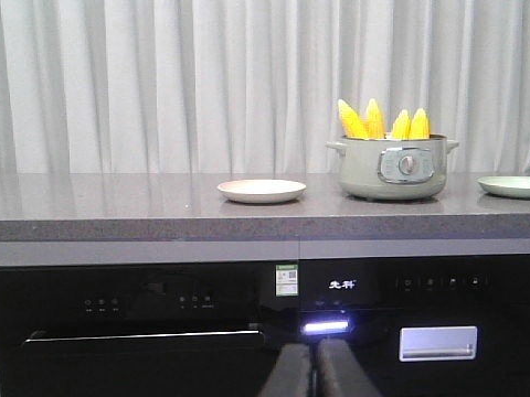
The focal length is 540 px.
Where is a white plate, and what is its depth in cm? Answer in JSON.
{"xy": [261, 192], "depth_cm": 117.9}
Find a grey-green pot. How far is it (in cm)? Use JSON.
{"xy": [392, 173], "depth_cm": 116.5}
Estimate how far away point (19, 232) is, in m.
0.990
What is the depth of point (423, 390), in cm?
114.1
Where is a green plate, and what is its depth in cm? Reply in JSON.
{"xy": [522, 188], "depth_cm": 120.3}
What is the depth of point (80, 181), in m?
1.425
